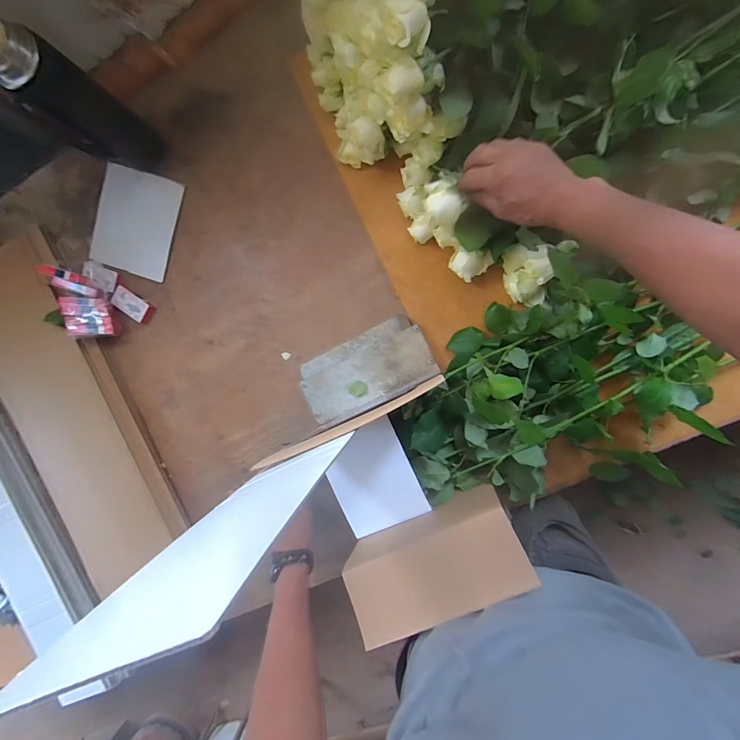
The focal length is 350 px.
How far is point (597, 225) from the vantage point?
35.8 cm

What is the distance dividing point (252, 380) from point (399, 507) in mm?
324

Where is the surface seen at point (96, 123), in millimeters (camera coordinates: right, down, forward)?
(-395, -355, 511)

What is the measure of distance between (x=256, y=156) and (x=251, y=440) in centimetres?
48.1

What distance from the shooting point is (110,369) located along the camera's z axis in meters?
0.64

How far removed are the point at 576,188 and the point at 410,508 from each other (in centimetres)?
43.8

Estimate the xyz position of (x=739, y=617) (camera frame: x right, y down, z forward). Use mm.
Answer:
(1231, 824, 1180)

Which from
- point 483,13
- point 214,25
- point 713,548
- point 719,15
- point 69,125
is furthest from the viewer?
point 713,548

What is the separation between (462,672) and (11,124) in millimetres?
989

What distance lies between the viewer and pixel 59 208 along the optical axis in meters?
0.64

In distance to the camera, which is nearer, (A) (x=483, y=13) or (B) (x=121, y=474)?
(A) (x=483, y=13)

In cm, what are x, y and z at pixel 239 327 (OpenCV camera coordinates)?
(-22.5, -7.3, 61.4)

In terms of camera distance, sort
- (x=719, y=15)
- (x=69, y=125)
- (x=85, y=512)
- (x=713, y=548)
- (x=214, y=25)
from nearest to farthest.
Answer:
(x=719, y=15) < (x=69, y=125) < (x=214, y=25) < (x=85, y=512) < (x=713, y=548)

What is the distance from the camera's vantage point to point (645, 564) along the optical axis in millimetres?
1255

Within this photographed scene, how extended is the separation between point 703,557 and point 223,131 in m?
1.89

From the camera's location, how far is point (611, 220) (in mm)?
348

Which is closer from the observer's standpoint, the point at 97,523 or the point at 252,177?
the point at 252,177

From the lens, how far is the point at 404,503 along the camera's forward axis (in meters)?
0.50

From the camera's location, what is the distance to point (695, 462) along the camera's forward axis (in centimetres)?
122.6

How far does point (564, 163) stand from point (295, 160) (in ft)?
1.30

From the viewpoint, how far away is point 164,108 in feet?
1.97

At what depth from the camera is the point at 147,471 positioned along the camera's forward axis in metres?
0.64
